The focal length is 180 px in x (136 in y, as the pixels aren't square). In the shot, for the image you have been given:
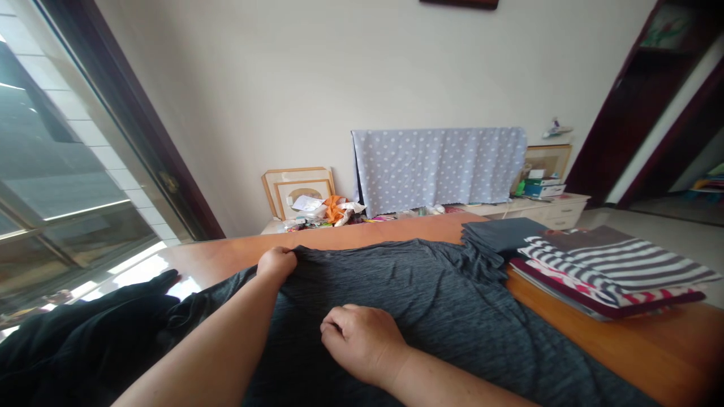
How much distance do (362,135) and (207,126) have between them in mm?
941

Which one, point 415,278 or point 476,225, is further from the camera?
point 476,225

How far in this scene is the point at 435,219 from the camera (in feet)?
2.443

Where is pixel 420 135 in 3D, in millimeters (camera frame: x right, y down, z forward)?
(360, -617, 1138)

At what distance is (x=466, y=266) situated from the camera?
0.435m

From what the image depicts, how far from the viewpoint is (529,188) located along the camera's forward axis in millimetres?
1786

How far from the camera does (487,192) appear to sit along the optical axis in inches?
59.51

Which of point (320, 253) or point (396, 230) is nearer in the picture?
point (320, 253)

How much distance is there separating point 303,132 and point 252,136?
33.8 centimetres

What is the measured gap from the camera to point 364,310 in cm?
26.6

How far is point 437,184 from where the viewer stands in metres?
1.370

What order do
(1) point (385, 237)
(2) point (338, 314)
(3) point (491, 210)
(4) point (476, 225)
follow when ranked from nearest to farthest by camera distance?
(2) point (338, 314) → (4) point (476, 225) → (1) point (385, 237) → (3) point (491, 210)

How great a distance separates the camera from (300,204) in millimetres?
1334

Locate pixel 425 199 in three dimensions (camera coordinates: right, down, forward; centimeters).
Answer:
(47.6, -9.4, 138.1)

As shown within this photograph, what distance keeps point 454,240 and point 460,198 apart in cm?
108.6

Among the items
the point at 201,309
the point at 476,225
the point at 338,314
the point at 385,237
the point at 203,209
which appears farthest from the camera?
the point at 203,209

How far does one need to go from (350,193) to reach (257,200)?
696 mm

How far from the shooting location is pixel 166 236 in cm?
117.0

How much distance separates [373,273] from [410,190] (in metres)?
1.035

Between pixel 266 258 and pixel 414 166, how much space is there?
1.145 meters

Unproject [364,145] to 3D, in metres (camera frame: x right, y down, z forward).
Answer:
(0.002, -0.496, 1.062)

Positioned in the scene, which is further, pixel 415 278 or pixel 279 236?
pixel 279 236

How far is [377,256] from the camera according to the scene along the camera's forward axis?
1.585 ft
